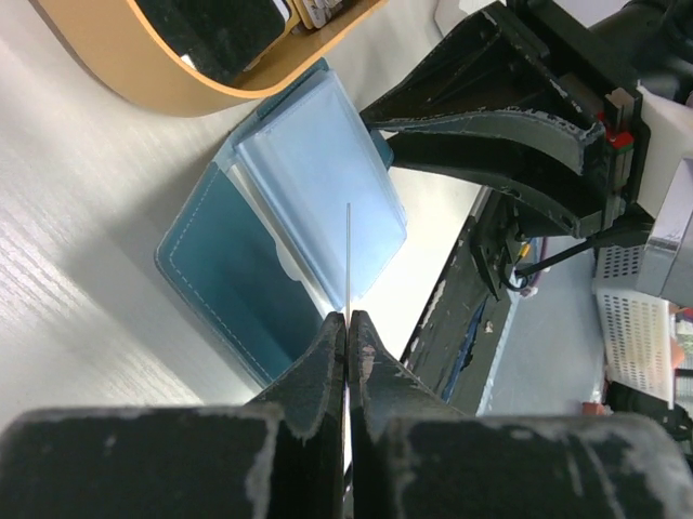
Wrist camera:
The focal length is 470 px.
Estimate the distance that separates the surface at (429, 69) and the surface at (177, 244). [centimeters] 16.0
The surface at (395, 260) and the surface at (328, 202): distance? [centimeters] 9.0
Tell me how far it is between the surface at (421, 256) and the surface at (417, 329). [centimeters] 4.9
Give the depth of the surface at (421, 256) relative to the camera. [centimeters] 32.0
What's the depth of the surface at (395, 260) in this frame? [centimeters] 29.2
